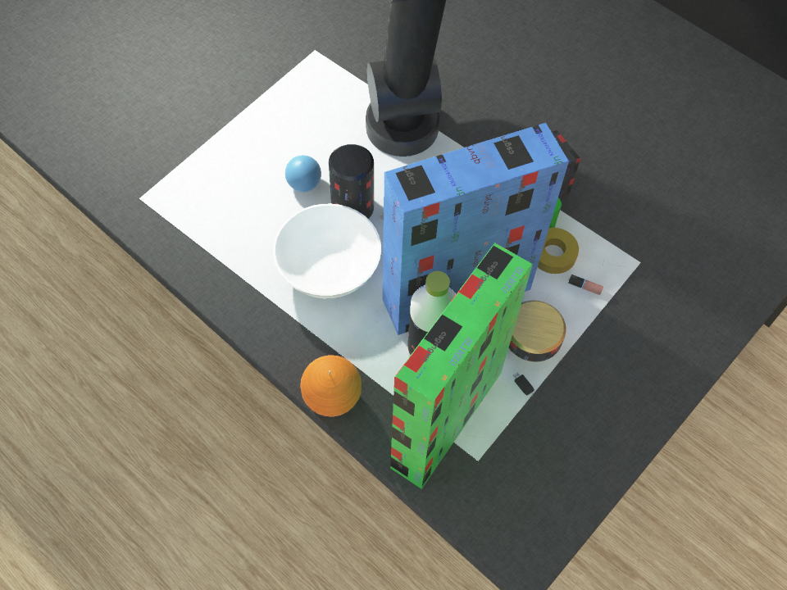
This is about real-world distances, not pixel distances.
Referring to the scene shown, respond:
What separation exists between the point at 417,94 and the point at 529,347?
0.417 m

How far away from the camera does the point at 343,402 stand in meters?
1.230

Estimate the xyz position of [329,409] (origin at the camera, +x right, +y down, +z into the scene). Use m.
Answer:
(-0.084, 0.152, 1.231)

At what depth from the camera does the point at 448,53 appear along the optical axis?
160.9 cm

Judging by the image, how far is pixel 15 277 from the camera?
6.865 feet

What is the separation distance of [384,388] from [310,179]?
1.148 ft

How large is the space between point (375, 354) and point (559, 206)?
0.354 m

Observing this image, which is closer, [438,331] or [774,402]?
[438,331]

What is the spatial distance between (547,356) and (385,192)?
36.2 cm

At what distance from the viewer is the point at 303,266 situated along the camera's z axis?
138.8cm

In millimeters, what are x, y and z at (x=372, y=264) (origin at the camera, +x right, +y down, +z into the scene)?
(-31, -45, 1362)

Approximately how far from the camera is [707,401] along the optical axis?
1.974m

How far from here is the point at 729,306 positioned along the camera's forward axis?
1.376m

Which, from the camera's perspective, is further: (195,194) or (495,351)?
(195,194)

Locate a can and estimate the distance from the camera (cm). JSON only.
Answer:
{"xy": [352, 178], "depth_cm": 132.7}

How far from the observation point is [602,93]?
61.84 inches

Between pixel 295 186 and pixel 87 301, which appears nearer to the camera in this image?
pixel 295 186

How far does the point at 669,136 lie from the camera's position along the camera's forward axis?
5.016 feet
